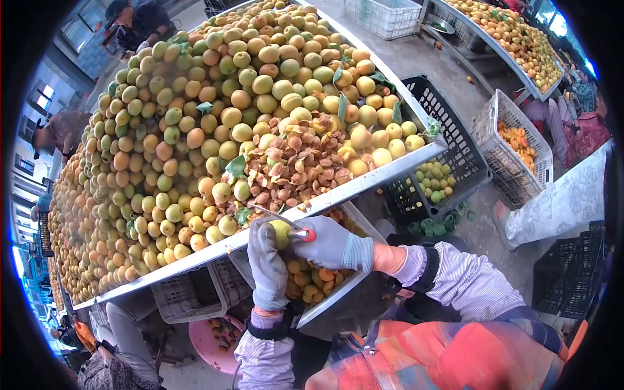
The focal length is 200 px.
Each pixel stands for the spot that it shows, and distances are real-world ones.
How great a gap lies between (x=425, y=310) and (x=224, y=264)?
0.634 m

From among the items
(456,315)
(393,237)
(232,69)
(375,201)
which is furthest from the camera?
(375,201)

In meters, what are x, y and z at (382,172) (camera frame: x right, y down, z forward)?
(0.118, -0.040, 0.338)

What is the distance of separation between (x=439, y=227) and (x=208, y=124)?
91.1 centimetres

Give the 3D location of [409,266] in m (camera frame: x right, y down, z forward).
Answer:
(0.127, 0.097, 0.238)

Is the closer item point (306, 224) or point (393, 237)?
point (306, 224)

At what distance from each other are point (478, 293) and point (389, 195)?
2.039ft

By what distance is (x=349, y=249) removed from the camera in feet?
0.829

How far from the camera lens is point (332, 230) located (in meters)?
0.266

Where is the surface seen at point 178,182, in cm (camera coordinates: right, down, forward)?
(-35.1, -3.2, 42.6)

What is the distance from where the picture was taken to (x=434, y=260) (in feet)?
0.782

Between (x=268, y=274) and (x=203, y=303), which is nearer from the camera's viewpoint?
(x=268, y=274)

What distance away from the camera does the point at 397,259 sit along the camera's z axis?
0.245m

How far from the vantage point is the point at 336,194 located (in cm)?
33.8

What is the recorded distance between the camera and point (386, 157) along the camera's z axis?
1.212ft

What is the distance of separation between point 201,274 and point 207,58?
32.84 inches

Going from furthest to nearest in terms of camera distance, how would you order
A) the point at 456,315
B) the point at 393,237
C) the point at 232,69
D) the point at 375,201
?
the point at 375,201 > the point at 393,237 > the point at 232,69 > the point at 456,315

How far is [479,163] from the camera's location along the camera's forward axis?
1.786ft

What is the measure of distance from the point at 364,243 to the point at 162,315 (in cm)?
78.3

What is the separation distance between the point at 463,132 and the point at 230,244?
80.1cm

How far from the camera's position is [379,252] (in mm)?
252

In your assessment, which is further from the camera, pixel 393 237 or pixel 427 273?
pixel 393 237

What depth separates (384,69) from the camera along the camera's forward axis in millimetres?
394
